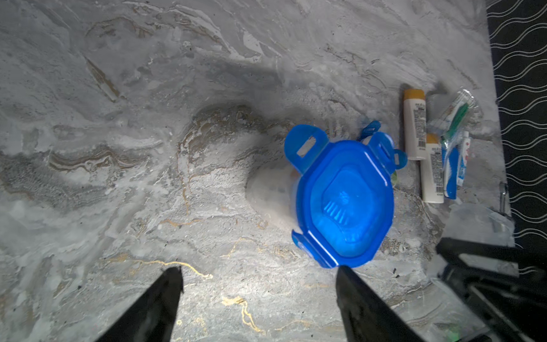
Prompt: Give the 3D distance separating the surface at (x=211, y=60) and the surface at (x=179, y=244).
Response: About 214 mm.

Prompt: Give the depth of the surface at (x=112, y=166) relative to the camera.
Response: About 214 mm.

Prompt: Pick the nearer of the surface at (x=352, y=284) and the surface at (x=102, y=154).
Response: The surface at (x=352, y=284).

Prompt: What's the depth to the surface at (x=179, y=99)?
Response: About 244 mm.

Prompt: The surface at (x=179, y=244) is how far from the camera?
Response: About 241 mm.

